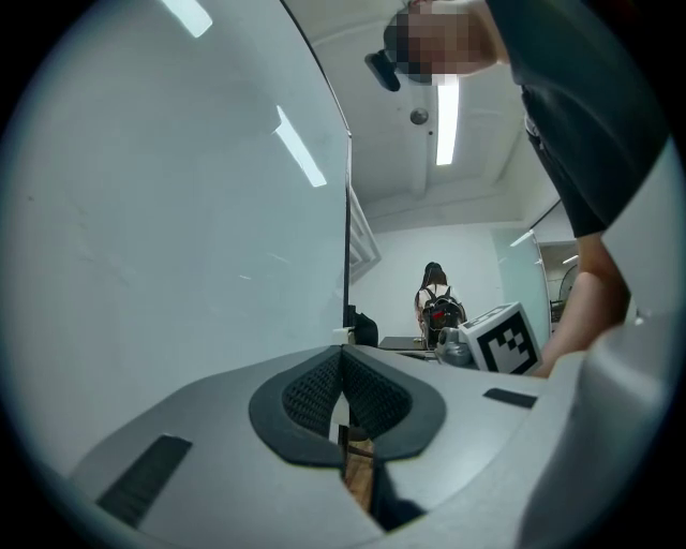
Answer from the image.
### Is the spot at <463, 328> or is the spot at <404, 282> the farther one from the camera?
spot at <404, 282>

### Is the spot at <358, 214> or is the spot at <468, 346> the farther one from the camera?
spot at <358, 214>

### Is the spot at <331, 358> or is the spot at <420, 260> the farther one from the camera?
spot at <420, 260>

